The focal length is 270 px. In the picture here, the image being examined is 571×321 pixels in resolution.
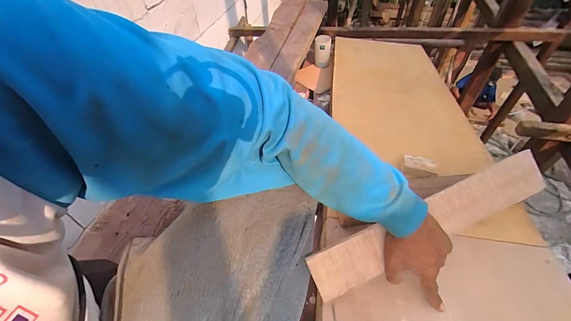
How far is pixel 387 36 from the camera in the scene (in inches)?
50.14

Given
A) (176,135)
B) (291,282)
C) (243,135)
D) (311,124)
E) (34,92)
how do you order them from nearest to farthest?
(34,92) → (176,135) → (243,135) → (311,124) → (291,282)

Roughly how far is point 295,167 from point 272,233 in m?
0.09

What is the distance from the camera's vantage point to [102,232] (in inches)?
24.59

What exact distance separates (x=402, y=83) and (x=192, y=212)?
2.947ft

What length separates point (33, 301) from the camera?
203 millimetres

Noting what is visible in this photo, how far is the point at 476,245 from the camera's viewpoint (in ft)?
1.60

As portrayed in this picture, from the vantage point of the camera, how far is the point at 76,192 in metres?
0.22

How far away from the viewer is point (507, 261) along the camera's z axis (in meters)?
0.47

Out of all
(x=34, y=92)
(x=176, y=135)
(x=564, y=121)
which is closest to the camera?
(x=34, y=92)

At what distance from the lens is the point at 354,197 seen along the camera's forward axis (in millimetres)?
321

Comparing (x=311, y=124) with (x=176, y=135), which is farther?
(x=311, y=124)

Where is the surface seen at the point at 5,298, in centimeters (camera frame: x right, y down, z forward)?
(-19.4, 9.6, 18.7)

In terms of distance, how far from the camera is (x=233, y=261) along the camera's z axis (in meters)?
0.31

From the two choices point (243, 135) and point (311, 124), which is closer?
point (243, 135)

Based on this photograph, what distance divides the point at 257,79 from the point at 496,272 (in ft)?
1.67

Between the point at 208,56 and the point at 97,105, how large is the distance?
9.2 centimetres

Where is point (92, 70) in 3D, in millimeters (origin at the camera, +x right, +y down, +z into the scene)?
(-118, -55, 165)

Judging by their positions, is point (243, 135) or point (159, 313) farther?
point (159, 313)

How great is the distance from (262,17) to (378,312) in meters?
2.17

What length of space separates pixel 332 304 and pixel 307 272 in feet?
0.21

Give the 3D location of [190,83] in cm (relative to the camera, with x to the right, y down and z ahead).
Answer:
(-7.3, -6.0, 20.9)

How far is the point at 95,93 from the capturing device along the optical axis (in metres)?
0.17
